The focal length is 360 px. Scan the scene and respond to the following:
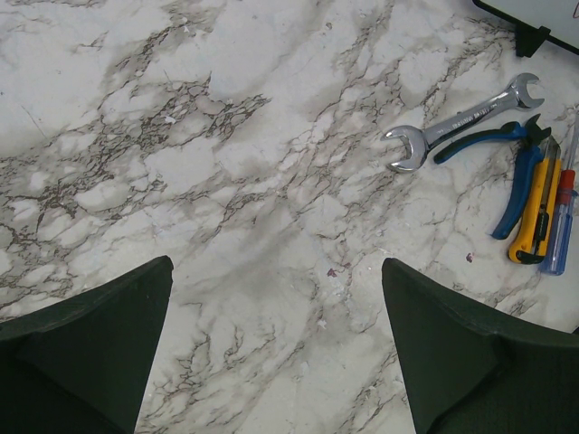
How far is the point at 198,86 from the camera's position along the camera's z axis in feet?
1.03

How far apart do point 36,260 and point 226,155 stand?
169 millimetres

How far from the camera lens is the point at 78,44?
291mm

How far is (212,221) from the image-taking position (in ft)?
1.00

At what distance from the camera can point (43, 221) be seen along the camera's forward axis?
10.68 inches

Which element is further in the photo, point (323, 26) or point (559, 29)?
point (559, 29)

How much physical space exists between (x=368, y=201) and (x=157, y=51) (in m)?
0.23

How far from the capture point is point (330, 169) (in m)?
0.34

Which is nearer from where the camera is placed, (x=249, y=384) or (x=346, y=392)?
(x=249, y=384)

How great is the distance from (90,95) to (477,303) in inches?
12.50

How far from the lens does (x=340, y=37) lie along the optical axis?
0.35m

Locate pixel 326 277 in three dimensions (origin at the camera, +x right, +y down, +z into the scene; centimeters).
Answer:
(3.1, 5.1, 32.4)

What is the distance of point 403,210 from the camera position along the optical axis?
351 millimetres

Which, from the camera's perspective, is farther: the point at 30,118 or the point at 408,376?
the point at 30,118

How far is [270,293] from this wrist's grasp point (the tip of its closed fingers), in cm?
16.7

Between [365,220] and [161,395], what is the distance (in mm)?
231

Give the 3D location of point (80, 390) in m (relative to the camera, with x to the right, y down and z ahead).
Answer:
(-0.052, 0.041, 0.085)

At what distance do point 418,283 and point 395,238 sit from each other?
0.794ft

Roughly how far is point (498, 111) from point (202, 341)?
1.265ft

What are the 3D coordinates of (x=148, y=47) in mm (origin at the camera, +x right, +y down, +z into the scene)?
(-125, -151, 306)

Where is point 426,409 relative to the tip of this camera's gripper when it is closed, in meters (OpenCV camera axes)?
(0.046, 0.036, -0.047)

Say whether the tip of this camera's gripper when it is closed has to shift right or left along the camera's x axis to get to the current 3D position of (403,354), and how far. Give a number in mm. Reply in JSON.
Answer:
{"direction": "right", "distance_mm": 45}

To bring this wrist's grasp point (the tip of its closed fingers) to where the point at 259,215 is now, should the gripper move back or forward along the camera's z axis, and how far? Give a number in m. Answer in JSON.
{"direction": "forward", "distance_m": 0.165}

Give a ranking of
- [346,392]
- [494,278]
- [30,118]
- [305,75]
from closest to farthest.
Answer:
1. [30,118]
2. [346,392]
3. [305,75]
4. [494,278]

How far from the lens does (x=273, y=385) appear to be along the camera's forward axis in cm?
30.2

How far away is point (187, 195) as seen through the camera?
0.987 feet

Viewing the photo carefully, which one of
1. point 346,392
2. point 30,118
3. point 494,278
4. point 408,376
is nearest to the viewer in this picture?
point 408,376
